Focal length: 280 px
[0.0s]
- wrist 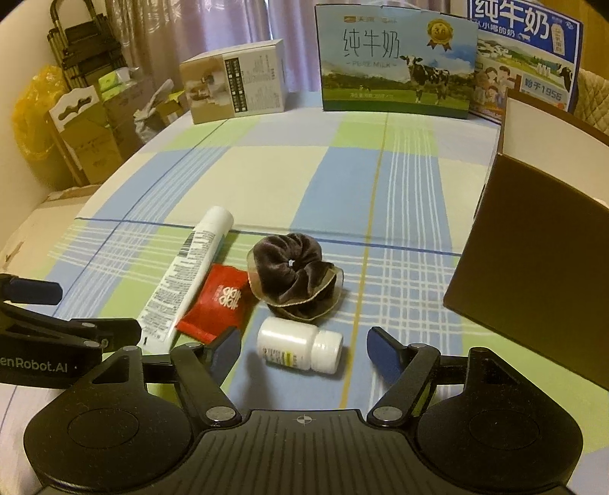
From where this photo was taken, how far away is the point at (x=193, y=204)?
302 mm.
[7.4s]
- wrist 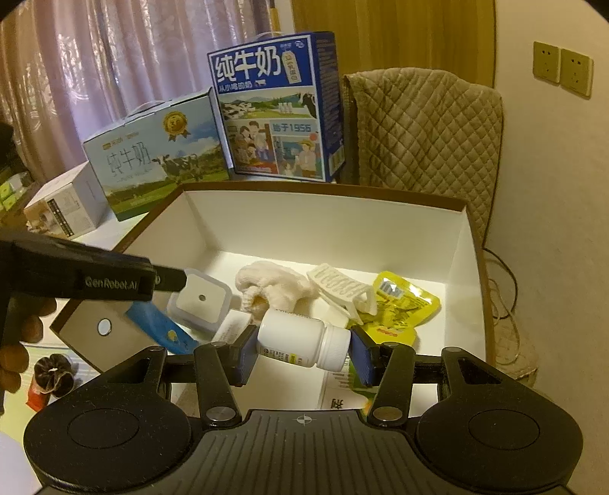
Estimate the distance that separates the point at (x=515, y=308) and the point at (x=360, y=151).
580 mm.
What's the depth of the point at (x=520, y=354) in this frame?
522 mm.
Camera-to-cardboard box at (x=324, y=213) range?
306 mm.
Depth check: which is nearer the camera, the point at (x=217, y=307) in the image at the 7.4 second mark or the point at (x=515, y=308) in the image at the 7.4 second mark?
The point at (x=217, y=307) in the image at the 7.4 second mark.
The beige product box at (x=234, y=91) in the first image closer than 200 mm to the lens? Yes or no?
No.
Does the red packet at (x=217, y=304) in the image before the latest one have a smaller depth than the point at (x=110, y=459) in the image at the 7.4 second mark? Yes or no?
No.
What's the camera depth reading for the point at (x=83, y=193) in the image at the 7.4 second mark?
487 mm.
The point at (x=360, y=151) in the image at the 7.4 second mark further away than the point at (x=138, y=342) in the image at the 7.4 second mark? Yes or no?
Yes.
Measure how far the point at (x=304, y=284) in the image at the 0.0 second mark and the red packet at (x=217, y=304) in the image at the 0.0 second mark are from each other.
60 mm.
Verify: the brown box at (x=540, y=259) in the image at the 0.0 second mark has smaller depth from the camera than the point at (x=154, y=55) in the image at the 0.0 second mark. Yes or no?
Yes.
